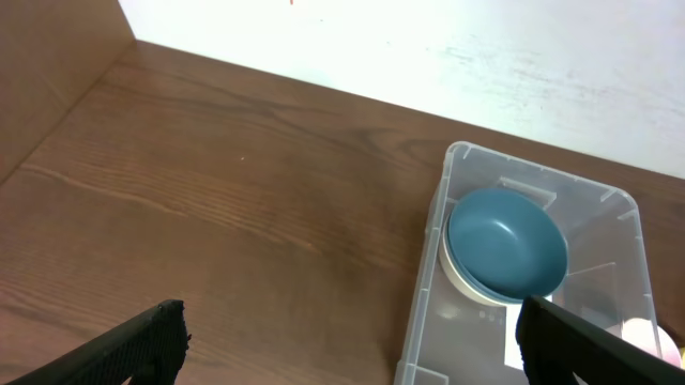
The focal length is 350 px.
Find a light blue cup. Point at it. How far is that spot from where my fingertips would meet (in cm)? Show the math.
Where the fingertips would meet: at (340, 315), depth ~ 9.5 cm
Light blue cup: at (503, 247), depth ~ 52.8 cm
Ahead = object depth - fingertip depth = 52.8 - 9.5 = 43.3 cm
Right of the fingertips ~ 24.4 cm
Down from the fingertips ~ 5.0 cm
Distance = sqrt(ahead**2 + right**2 + down**2) = sqrt(43.3**2 + 24.4**2 + 5.0**2) = 50.0 cm
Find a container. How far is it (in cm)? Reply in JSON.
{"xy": [460, 340], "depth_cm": 49.2}
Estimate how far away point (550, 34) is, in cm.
52.2
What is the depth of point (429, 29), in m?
0.563
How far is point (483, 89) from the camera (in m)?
0.634
